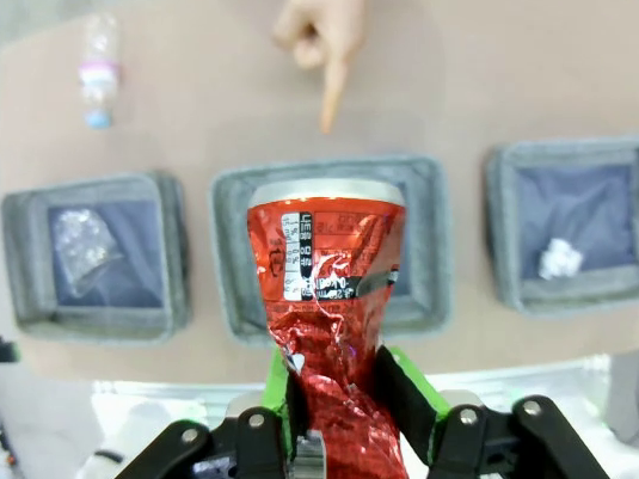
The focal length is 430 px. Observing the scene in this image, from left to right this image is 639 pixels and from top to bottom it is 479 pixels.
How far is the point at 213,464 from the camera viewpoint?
0.323 feet

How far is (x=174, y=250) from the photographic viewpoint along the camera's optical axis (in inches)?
21.99

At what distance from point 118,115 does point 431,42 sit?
0.47 metres

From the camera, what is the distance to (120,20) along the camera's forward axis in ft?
1.89

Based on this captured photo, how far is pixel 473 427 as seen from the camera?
0.09 meters

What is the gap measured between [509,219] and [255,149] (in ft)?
1.14

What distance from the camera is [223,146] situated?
58.9 centimetres

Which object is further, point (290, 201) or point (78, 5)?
point (78, 5)

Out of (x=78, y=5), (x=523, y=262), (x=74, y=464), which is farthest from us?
(x=74, y=464)

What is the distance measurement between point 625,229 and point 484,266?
24.5cm

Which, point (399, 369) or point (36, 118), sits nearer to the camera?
point (399, 369)

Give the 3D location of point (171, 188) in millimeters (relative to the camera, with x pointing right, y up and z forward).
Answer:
(-200, 70, 566)

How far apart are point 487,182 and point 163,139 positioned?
0.46 metres

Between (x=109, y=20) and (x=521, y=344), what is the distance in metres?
0.78

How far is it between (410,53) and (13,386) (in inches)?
87.60

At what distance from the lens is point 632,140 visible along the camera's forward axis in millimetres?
489

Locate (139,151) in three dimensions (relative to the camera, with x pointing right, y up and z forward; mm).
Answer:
(-264, 130, 597)

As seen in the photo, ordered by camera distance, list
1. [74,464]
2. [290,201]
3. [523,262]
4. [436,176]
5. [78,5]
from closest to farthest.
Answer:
[290,201]
[436,176]
[523,262]
[78,5]
[74,464]

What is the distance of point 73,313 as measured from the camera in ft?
2.05

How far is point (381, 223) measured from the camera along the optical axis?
119mm

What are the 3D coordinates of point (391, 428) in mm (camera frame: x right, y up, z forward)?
(23, -61, 133)

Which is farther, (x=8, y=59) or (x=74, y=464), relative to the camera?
(x=74, y=464)

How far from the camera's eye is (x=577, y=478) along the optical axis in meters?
0.07
